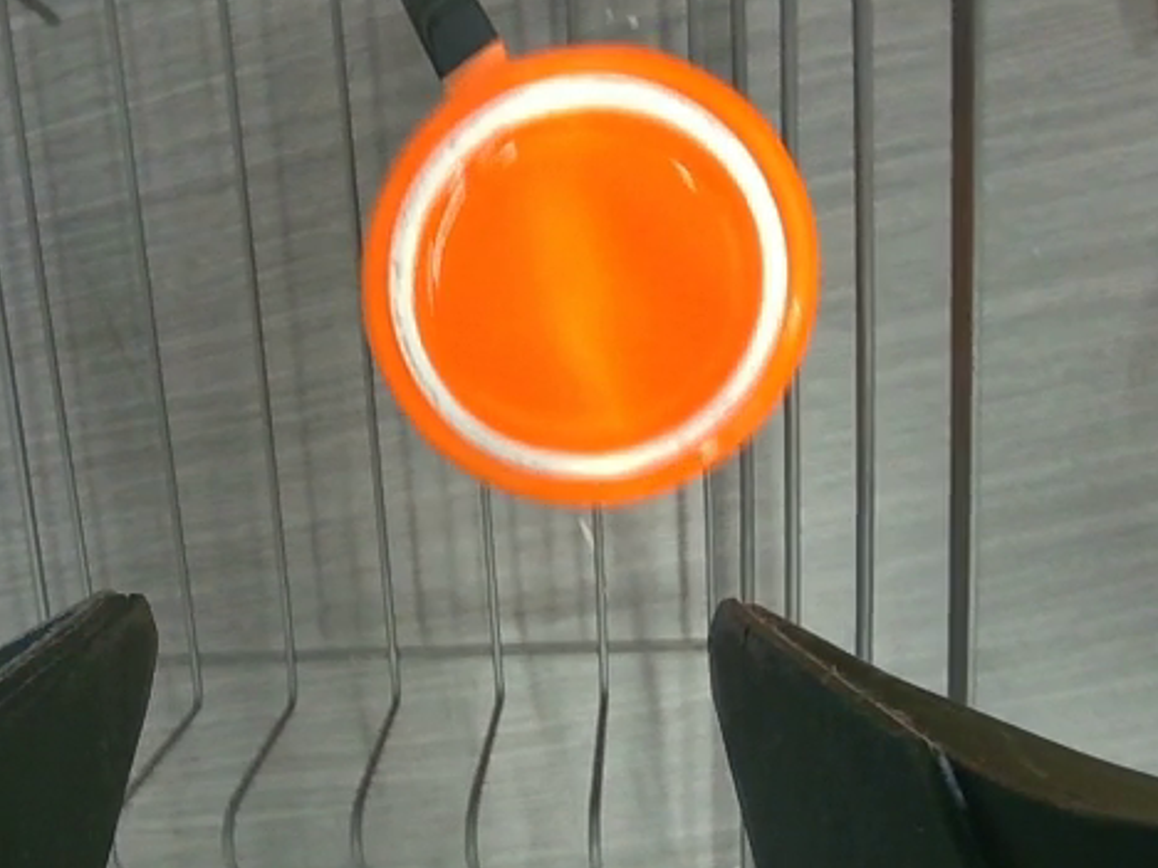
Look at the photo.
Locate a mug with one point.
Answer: (592,273)
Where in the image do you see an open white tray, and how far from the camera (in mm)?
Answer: This photo doesn't show any open white tray.
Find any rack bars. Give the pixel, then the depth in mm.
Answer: (258,347), 289 millimeters
